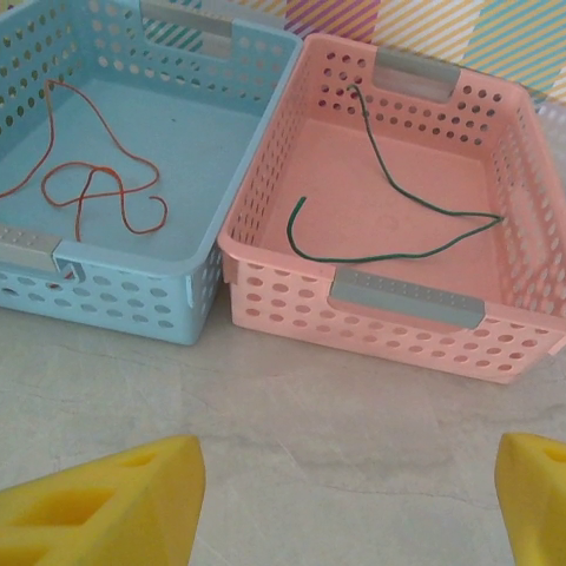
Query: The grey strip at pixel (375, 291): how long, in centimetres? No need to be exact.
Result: My estimate is 8 cm.
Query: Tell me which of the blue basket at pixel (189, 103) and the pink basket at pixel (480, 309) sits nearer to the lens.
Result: The nearer one is the pink basket.
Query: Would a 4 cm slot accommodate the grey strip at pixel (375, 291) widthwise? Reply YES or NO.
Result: YES
